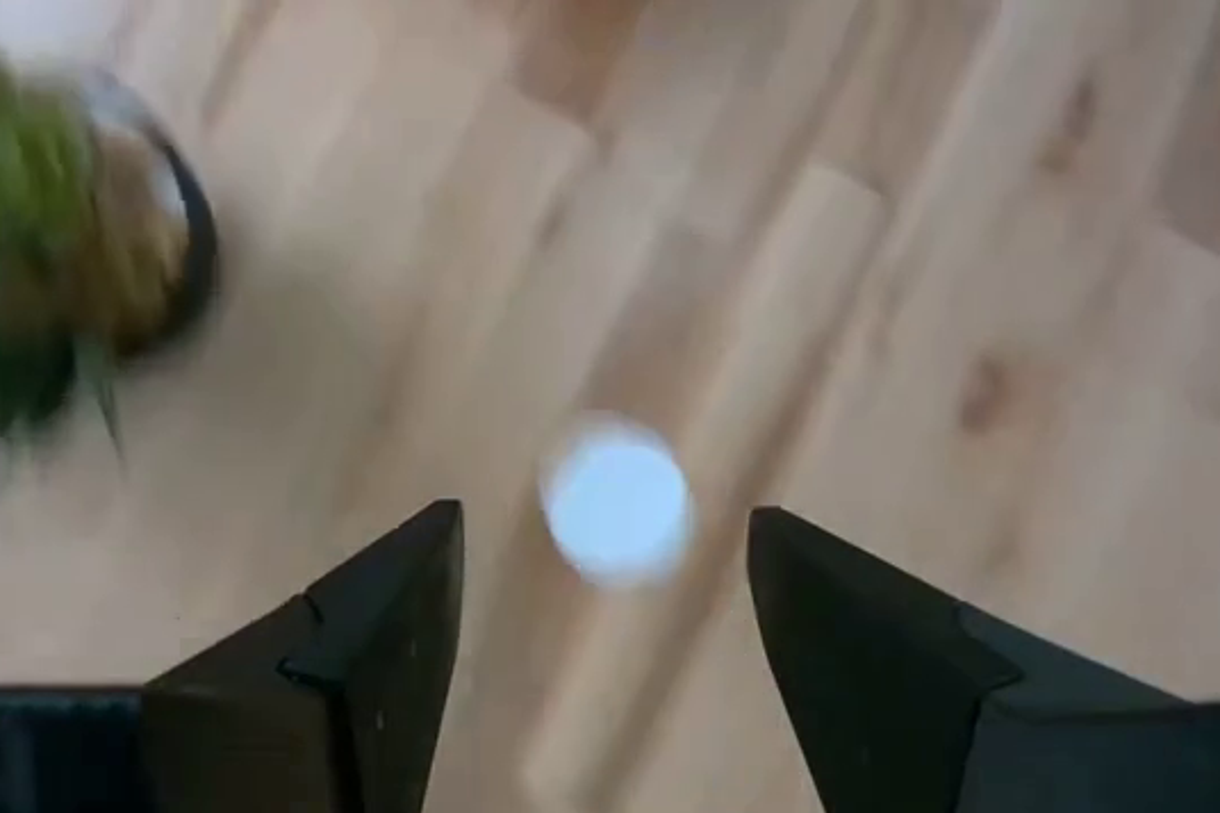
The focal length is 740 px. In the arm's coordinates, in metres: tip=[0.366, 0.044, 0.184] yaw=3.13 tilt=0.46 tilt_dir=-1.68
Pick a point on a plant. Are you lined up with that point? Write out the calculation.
Plant: pixel (5, 292)
Where the gripper would land: (564, 520)
Offset right in the picture ≈ -0.147 m
Offset up in the picture ≈ 0.059 m
Picture right, in the arm's axes = (cos(yaw), sin(yaw)) = (cos(3.13), sin(3.13)) = (-1.000, 0.012)
Picture up, in the arm's axes = (-sin(yaw), cos(yaw)) = (-0.012, -1.000)
Move = offset right × picture right + offset up × picture up = -0.147 × (-1.000, 0.012) + 0.059 × (-0.012, -1.000) = (0.146, -0.061) m
Goal = tip + move = (0.366, 0.044) + (0.146, -0.061) = (0.512, -0.017) m
Length of the move = √(0.146² + (-0.061)²) = 0.158 m
Lined up (within 0.02 m)? 0.158 ≥ 0.02, so no
